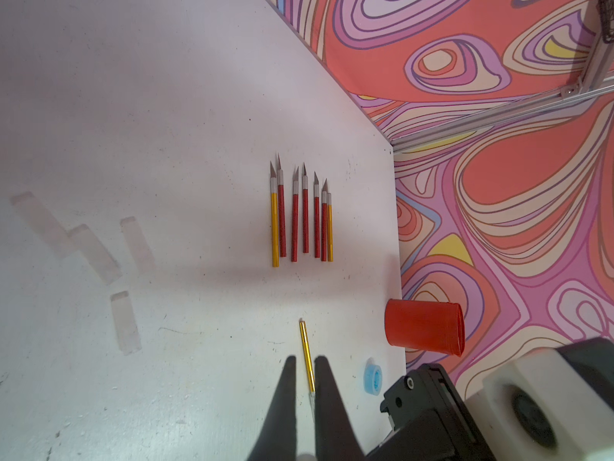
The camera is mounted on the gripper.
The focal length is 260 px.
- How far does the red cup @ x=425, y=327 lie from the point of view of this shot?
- I'd estimate 566 mm.
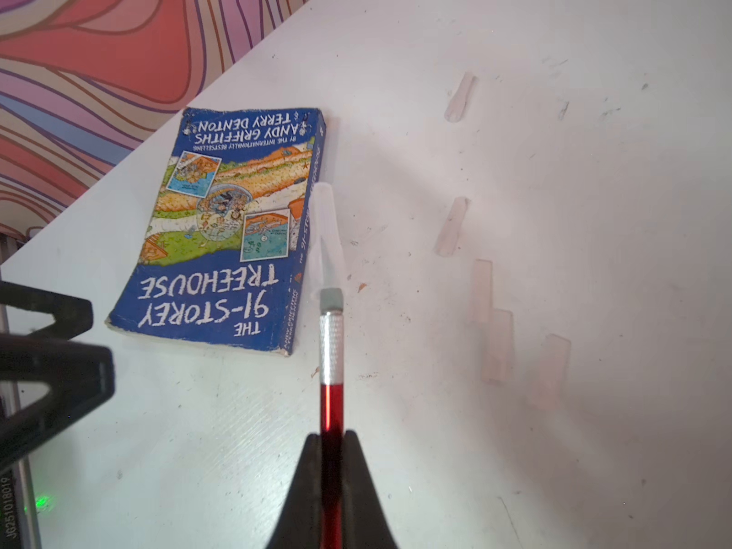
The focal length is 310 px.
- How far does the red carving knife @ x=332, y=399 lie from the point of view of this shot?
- I'd estimate 97 mm.
